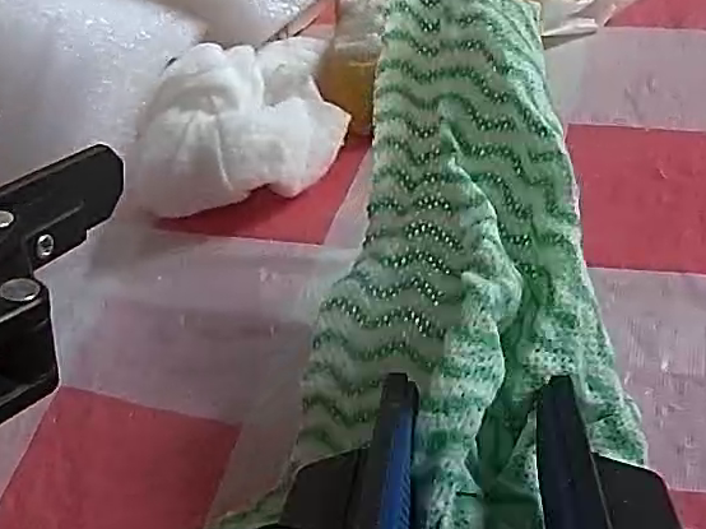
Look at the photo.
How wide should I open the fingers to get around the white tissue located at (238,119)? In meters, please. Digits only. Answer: 0.055
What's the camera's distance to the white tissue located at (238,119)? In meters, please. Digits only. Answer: 0.197
